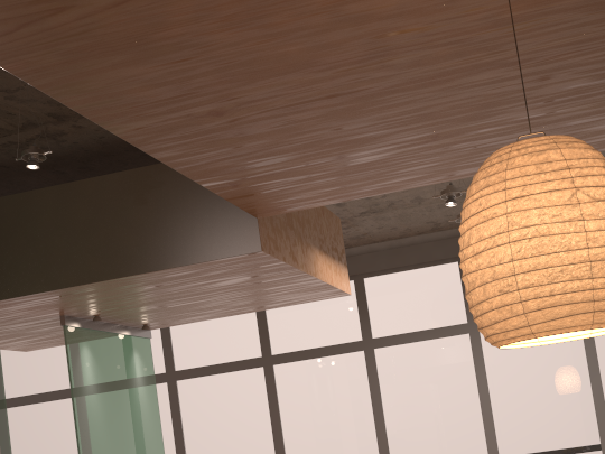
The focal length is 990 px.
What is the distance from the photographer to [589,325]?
2034mm

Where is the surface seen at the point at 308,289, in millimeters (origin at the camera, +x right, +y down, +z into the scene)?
(42, 425, 6677)

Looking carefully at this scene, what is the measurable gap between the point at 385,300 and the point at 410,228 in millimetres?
809

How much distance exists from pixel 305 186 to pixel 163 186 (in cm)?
102

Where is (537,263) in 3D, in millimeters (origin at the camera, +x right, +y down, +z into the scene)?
(487, 76, 2039)

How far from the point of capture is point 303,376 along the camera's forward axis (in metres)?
9.52

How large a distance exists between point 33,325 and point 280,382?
3495 mm

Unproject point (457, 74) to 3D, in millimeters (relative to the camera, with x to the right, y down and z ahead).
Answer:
(540, -524, 3496)

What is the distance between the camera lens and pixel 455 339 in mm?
9196

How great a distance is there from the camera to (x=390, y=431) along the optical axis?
30.2 ft

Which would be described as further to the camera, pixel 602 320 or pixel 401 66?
pixel 401 66

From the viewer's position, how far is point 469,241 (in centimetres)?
217

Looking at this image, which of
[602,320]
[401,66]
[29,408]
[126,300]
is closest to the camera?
[602,320]

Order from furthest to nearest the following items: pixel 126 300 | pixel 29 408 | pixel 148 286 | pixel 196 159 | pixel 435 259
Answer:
pixel 29 408 → pixel 435 259 → pixel 126 300 → pixel 148 286 → pixel 196 159

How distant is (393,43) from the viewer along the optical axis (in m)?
3.15

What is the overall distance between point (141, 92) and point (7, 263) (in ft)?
8.59

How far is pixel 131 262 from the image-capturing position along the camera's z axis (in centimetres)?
536

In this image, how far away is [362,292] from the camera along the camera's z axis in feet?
31.2

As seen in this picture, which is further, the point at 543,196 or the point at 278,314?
the point at 278,314

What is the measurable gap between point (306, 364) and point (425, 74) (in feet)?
20.9

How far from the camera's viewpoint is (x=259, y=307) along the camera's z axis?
23.6 ft

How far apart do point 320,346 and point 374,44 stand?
6.62 metres

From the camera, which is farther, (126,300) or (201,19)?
(126,300)
